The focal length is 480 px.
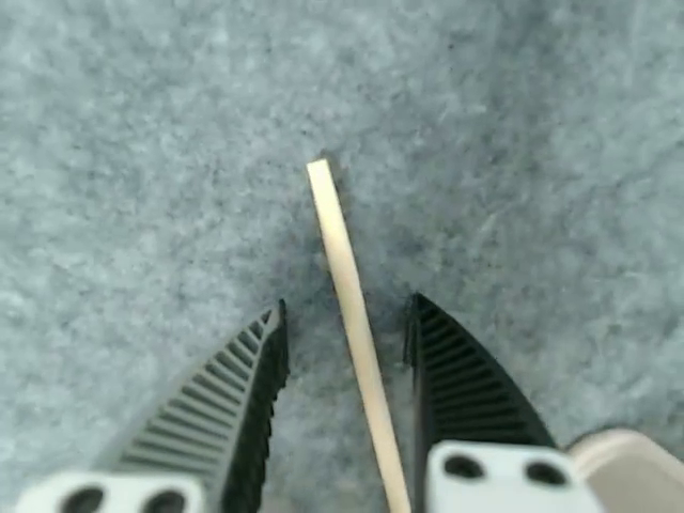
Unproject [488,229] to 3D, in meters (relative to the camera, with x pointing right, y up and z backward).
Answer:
(0.041, 0.008, -0.133)

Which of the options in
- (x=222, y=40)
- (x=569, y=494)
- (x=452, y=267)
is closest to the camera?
(x=569, y=494)

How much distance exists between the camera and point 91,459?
140 mm

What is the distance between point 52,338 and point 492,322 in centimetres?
12.1

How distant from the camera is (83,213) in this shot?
11.9 cm

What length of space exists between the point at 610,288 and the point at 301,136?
0.099 meters

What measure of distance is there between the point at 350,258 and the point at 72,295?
0.072m

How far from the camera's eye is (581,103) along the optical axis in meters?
0.124

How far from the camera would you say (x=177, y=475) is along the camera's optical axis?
0.253 feet

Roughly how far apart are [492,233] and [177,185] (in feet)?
0.275

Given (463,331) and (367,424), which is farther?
(367,424)

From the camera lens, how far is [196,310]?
13.0cm

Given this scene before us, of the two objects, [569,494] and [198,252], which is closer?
[569,494]

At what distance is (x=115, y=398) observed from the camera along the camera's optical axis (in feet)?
0.445

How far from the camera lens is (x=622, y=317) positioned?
5.69 inches

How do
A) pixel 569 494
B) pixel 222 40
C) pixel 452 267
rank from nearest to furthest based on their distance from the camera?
pixel 569 494
pixel 222 40
pixel 452 267

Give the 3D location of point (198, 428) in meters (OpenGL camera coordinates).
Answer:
(-0.026, -0.031, -0.088)

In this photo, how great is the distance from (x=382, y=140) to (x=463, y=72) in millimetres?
25

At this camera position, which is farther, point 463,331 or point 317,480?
point 317,480

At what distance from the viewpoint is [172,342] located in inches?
5.19

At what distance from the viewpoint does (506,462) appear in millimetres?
75

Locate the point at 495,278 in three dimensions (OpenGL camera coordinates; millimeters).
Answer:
(44, -6, -137)

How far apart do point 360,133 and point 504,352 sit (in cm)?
7.8
